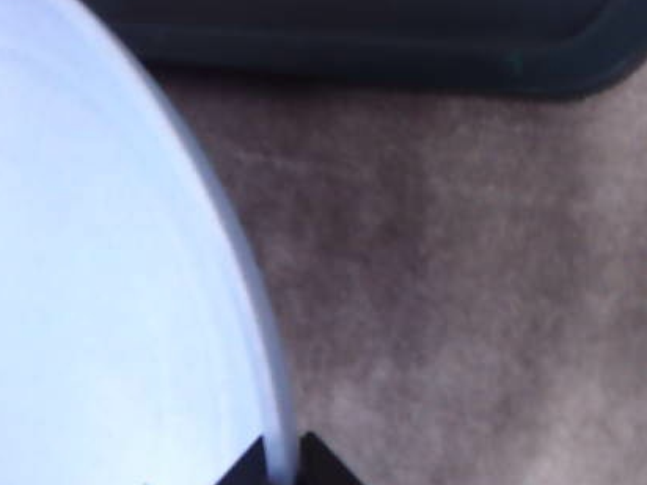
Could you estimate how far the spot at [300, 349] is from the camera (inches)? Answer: 7.8
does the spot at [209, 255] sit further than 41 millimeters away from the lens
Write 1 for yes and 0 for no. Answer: 1
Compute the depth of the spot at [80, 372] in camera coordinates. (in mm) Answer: 150
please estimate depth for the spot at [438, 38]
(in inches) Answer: 7.3
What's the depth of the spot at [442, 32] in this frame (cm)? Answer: 18.5
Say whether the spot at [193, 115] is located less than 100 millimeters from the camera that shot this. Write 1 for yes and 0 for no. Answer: 0
